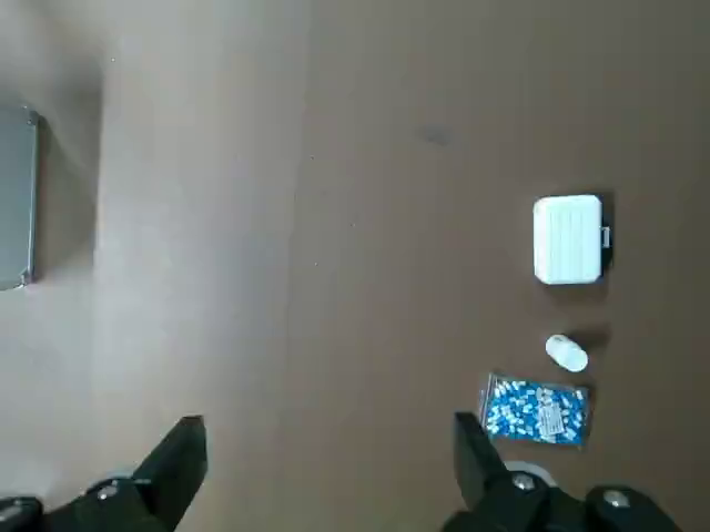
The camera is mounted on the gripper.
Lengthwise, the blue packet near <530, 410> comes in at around 14.3 centimeters.
